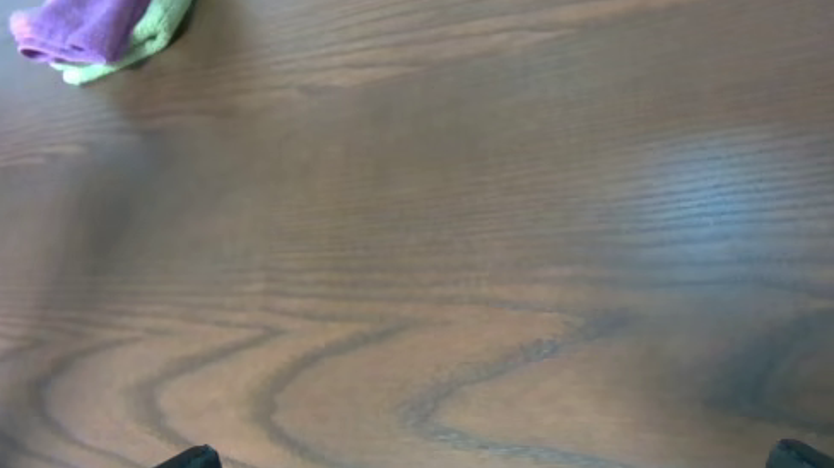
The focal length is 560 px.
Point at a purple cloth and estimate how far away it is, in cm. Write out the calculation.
Location: (76, 29)
Opposite edges: (11, 21), (137, 21)
Apparent span = 137 - 11 = 126 px
Actual span ≈ 11.3 cm
Distance = focal length × actual span / apparent span = 560 × 11.3 / 126 = 50.2 cm
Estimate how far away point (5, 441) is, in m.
0.37
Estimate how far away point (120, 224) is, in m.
0.42
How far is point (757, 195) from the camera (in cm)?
23.9
